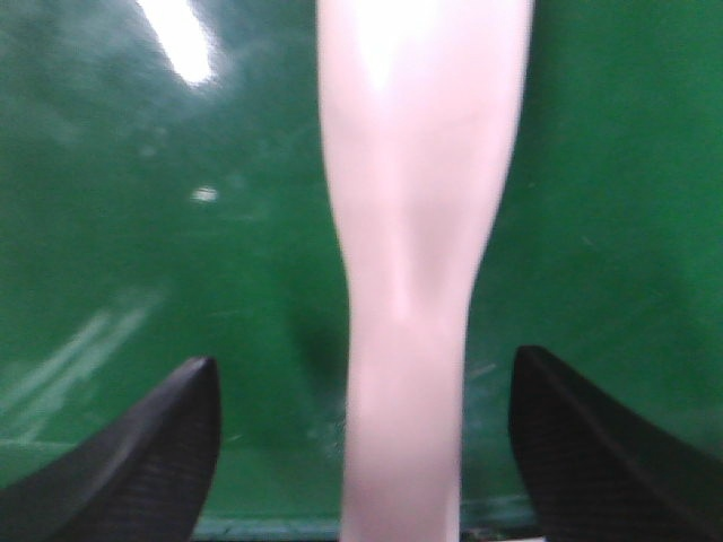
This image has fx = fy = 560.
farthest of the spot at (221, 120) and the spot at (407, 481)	spot at (221, 120)
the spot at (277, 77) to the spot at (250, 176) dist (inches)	1.1
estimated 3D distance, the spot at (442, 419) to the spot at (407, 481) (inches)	0.6
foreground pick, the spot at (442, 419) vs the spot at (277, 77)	spot at (442, 419)
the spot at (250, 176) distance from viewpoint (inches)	6.4
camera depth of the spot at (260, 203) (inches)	6.5
